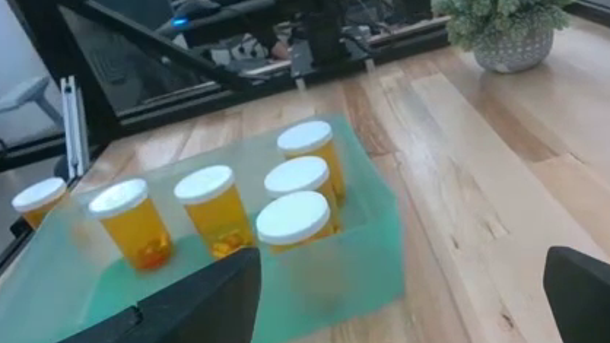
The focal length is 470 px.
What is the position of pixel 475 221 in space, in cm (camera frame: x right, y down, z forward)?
(12.4, 3.6, 33.3)

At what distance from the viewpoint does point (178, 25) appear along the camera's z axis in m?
1.20

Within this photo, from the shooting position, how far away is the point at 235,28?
119.3 cm

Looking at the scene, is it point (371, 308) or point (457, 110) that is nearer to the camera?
point (371, 308)

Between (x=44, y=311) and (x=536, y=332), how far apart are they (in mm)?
311

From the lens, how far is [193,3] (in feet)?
4.12

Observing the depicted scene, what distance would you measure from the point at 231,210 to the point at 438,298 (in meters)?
0.16

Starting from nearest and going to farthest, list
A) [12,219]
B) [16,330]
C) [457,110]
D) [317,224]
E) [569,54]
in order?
[317,224], [16,330], [457,110], [569,54], [12,219]

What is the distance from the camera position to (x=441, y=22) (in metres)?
0.74

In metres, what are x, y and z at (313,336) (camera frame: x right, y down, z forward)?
(0.005, 0.101, 0.287)

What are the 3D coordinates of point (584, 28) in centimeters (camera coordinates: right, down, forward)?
(37.4, -19.2, 59.7)

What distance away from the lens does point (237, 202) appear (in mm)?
359

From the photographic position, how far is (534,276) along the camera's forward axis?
27.0cm

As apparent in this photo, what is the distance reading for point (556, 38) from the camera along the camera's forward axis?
1.955 ft

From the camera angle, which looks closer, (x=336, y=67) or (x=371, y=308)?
(x=371, y=308)

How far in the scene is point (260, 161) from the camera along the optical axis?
406 mm

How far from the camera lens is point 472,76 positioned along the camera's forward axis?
0.57 meters

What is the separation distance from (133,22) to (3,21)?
3.84 m

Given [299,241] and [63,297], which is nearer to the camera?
[299,241]

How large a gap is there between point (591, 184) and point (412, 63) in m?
0.39

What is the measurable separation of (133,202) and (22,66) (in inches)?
168.56

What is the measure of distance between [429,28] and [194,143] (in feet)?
1.31

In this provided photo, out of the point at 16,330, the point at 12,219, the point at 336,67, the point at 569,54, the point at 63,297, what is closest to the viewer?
the point at 16,330
